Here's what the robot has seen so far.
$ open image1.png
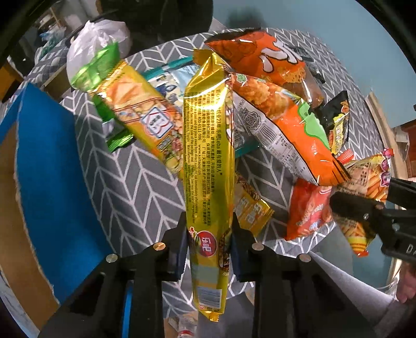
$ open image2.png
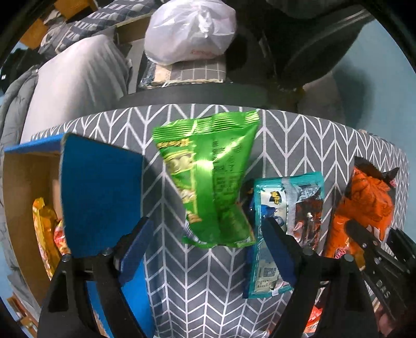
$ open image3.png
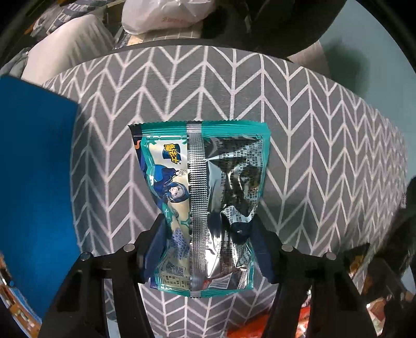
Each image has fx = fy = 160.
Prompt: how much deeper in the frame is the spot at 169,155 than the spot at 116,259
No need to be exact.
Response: The gap is 0.03 m.

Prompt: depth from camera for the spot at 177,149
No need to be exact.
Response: Depth: 0.09 m.

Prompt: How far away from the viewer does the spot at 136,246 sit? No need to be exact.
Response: I'd estimate 0.08 m.

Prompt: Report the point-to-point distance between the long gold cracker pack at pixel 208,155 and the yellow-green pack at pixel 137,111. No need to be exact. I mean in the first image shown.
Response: approx 0.08 m

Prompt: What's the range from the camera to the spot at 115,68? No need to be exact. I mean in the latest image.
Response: Roughly 0.11 m.

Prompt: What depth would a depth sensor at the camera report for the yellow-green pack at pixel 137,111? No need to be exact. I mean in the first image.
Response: I'd estimate 0.11 m.

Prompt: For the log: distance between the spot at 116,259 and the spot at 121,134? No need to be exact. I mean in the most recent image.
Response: roughly 0.10 m

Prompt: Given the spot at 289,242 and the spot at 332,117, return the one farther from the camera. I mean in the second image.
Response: The spot at 332,117 lies farther out.

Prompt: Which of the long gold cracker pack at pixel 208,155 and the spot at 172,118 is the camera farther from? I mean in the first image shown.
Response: The spot at 172,118.

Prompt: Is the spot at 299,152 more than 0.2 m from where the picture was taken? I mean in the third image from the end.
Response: No

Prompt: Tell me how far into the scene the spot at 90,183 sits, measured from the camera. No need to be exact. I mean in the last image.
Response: That's 0.12 m.

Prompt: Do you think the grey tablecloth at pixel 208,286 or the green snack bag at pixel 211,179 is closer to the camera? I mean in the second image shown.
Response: Pretty sure it's the green snack bag.

